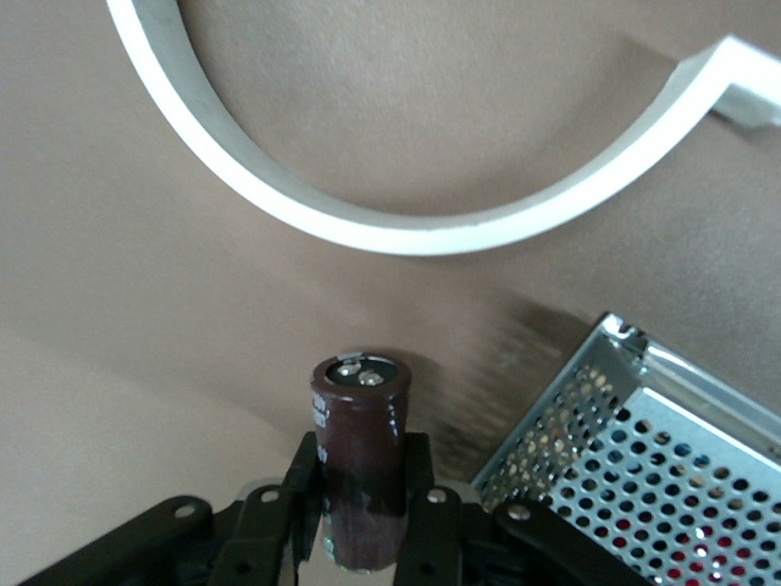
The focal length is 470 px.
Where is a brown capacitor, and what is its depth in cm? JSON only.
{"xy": [359, 390], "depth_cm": 12.7}
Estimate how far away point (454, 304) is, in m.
0.154
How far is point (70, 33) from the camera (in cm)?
14.4
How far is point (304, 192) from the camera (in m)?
0.140
